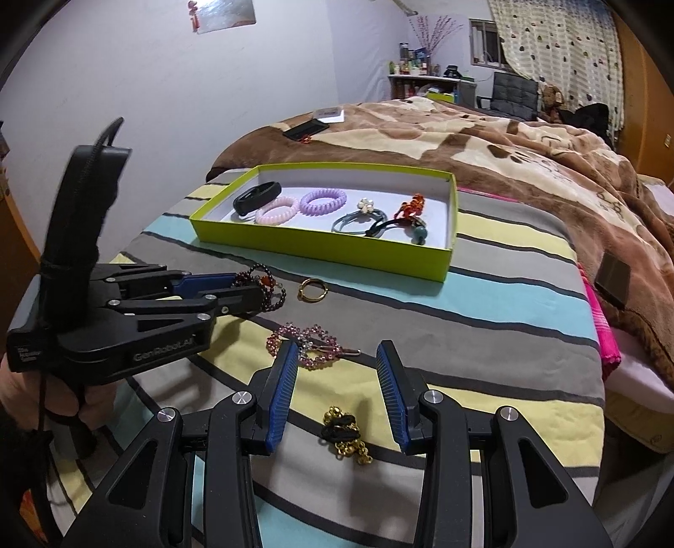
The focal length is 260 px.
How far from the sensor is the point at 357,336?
0.168 metres

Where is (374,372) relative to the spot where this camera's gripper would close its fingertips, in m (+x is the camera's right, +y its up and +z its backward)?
(0.023, -0.016, -0.019)

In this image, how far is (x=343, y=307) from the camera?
0.616 feet

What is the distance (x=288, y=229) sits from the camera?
0.212m

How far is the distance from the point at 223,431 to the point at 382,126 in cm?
94.9

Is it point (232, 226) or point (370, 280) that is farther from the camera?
point (232, 226)

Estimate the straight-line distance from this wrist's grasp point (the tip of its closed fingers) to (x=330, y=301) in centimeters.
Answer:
6.8

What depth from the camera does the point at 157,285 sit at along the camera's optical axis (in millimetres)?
157

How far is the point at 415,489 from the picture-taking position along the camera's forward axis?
9.5cm

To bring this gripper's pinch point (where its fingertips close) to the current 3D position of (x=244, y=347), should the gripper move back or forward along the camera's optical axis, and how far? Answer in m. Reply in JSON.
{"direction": "forward", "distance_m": 0.040}

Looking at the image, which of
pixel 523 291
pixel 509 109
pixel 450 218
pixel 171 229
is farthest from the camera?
pixel 509 109

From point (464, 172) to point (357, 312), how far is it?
0.480m

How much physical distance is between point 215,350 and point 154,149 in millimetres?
1473

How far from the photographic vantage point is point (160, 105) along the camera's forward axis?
2.972 feet

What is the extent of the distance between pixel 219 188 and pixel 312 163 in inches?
7.17

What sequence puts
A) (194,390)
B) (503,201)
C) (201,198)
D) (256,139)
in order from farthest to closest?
(256,139) → (201,198) → (503,201) → (194,390)

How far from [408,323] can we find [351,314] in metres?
0.040

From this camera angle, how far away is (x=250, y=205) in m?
0.286

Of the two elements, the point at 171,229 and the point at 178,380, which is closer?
the point at 178,380

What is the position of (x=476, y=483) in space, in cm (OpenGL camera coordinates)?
(7.3, -10.3, -8.9)

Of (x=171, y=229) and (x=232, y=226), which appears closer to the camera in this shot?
(x=232, y=226)

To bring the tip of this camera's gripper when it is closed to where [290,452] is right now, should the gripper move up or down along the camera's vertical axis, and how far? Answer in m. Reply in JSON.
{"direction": "down", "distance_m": 0.055}

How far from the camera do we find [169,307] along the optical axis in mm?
117

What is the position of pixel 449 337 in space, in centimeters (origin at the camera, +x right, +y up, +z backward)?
(7.5, -3.6, -15.7)

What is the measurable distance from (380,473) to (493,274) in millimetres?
175

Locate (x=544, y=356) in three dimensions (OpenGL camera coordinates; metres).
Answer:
(0.143, -0.050, -0.129)

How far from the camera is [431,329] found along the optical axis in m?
0.164
